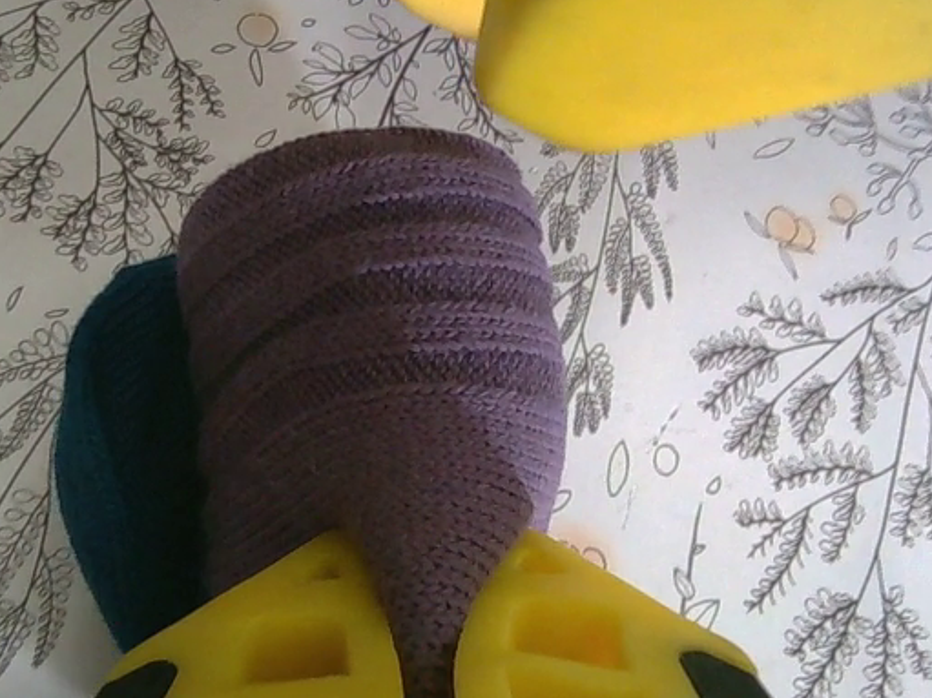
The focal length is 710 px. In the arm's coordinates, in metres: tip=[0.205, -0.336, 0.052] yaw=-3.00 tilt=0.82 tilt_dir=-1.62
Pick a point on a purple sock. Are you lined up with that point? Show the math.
Purple sock: at (371, 352)
Spot straight below the gripper: (383, 576)
Offset right in the picture ≈ -0.010 m
Offset up in the picture ≈ 0.025 m
Picture right, in the arm's axes = (cos(yaw), sin(yaw)) = (cos(-3.00), sin(-3.00)) = (-0.990, -0.141)
Picture up, in the arm's axes = (-sin(yaw), cos(yaw)) = (0.141, -0.990)
Move = offset right × picture right + offset up × picture up = -0.010 × (-0.990, -0.141) + 0.025 × (0.141, -0.990) = (0.013, -0.023) m
New position = tip + move = (0.205, -0.336) + (0.013, -0.023) = (0.218, -0.359) m
Distance to move = √(0.013² + (-0.023)²) = 0.026 m
Lined up (within 0.02 m)? 0.026 ≥ 0.02, so no
